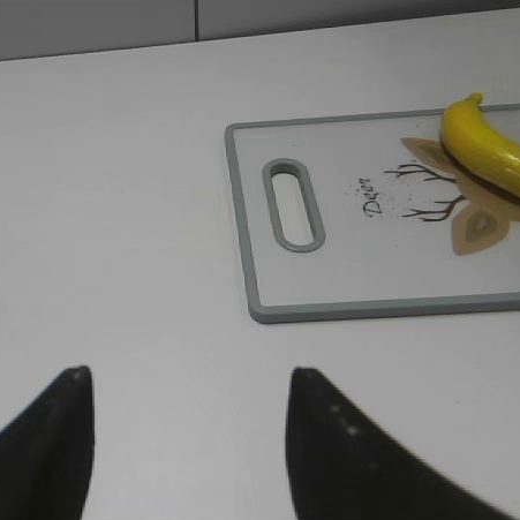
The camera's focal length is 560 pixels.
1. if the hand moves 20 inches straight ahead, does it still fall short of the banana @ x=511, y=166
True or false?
False
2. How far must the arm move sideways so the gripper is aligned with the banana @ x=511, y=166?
9.9 inches to the right to line up with the banana @ x=511, y=166.
